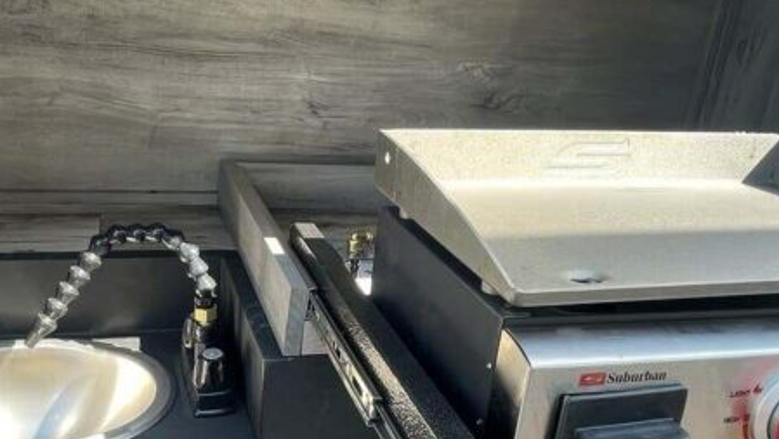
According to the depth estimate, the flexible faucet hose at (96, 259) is 99.2 centimetres from the camera.
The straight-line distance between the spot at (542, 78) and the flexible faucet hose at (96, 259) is 69.4 centimetres.
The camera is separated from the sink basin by 107.0 centimetres.
